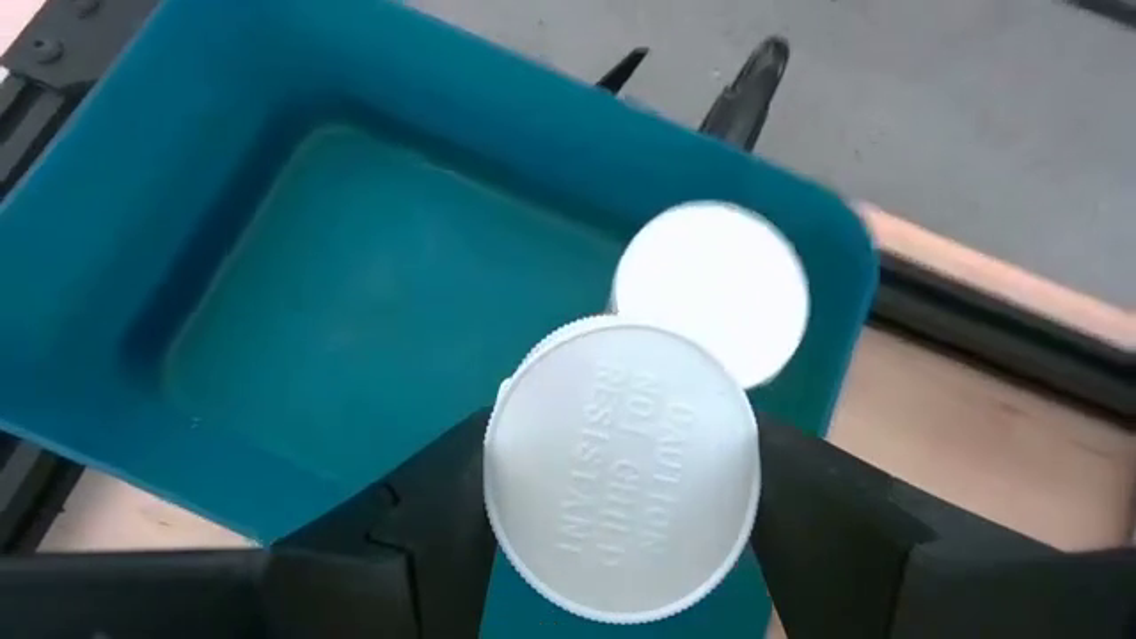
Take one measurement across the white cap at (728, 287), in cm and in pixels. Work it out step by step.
Real span ≈ 4.3 cm
Edges: (636, 234), (804, 331)
Apparent span = √((804 - 636)² + (331 - 234)²) = 194 px
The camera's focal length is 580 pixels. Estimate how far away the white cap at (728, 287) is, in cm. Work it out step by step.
Depth = focal length × real span / apparent span = 580 × 4.3 / 194 = 12.9 cm
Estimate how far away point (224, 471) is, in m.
0.15
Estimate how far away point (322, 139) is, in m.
0.20
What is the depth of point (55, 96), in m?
0.18
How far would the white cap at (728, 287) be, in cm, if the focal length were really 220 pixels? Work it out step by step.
Depth = focal length × real span / apparent span = 220 × 4.3 / 194 = 4.9 cm
